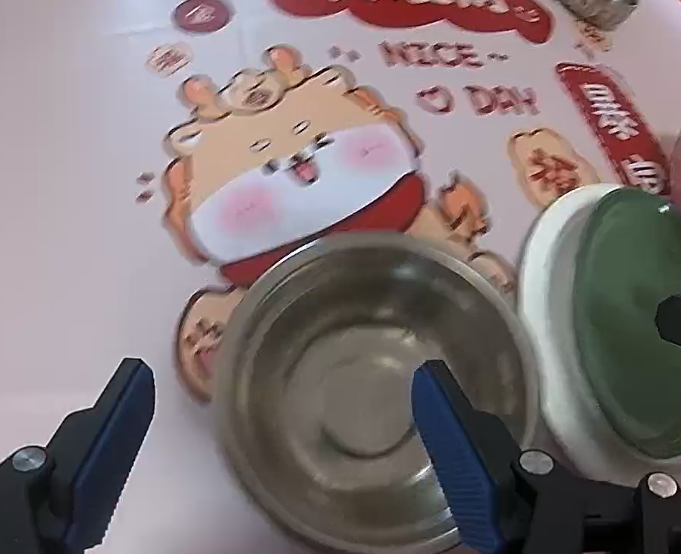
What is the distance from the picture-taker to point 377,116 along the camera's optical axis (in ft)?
1.08

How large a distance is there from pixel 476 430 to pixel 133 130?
30.1 centimetres

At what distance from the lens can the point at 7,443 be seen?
20.0cm

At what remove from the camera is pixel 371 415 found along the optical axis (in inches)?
9.45

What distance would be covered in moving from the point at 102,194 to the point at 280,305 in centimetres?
15.4

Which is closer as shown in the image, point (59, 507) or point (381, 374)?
point (59, 507)

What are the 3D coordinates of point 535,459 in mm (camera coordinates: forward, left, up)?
(82, -39, -36)

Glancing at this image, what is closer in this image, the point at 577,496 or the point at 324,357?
the point at 577,496

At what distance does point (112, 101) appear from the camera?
0.30 metres

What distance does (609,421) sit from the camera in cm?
21.9

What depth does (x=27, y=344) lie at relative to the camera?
225 millimetres

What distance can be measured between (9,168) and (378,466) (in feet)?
1.04

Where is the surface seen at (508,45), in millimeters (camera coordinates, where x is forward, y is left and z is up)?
(397, -172, 222)

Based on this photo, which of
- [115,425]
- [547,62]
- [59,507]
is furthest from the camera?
[547,62]

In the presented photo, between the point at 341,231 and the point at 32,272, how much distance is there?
195 mm

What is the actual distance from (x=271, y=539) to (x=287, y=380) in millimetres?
84

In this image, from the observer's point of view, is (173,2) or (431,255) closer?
(431,255)

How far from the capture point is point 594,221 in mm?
255

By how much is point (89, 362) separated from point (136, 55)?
0.25 metres

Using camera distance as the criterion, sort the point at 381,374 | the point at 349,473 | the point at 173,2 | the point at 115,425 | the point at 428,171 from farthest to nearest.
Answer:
the point at 173,2, the point at 428,171, the point at 381,374, the point at 349,473, the point at 115,425

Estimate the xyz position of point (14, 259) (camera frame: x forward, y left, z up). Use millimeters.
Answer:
(243, 206, 8)

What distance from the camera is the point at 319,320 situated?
0.773 ft

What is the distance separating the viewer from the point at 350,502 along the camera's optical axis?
212 millimetres
